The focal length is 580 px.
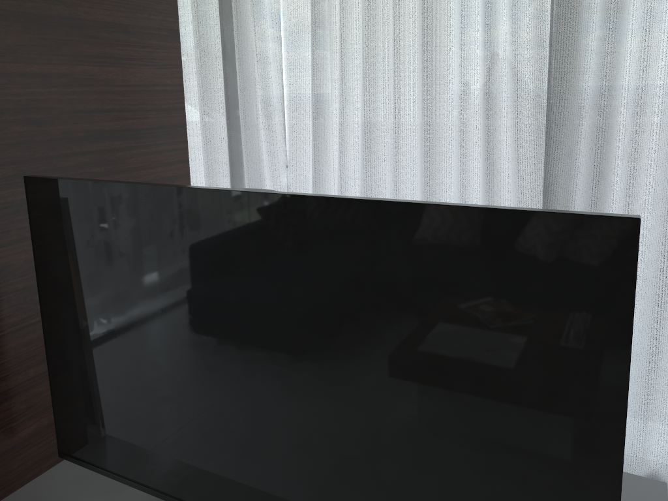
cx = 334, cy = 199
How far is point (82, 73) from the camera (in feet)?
5.01

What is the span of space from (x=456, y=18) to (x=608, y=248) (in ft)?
5.18

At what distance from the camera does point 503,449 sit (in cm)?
87

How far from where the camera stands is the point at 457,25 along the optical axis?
6.99 feet

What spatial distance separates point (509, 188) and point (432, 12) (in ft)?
2.34

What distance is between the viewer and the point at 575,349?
791 mm

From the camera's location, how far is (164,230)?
112cm

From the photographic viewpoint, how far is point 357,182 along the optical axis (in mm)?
2474

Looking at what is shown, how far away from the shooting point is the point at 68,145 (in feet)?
4.93

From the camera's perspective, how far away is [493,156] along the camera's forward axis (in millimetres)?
2112

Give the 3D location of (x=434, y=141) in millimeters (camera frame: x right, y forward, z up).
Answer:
(388, 2220, 220)

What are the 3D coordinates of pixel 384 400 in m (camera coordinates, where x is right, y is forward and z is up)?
(0.08, 0.95, -0.33)

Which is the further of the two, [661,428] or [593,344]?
[661,428]

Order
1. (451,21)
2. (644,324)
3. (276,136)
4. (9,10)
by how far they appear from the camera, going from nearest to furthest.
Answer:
(9,10), (644,324), (451,21), (276,136)

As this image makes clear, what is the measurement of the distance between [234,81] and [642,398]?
2070 millimetres

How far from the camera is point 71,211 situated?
1243mm

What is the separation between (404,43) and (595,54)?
2.26ft

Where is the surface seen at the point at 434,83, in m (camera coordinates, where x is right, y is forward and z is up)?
(0.38, 2.18, 0.44)

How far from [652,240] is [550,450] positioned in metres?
1.35

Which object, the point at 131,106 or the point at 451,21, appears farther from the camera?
the point at 451,21

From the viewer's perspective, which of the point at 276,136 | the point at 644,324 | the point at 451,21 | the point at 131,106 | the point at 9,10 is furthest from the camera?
the point at 276,136

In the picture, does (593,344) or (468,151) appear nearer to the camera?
(593,344)

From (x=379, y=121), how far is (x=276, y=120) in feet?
1.63
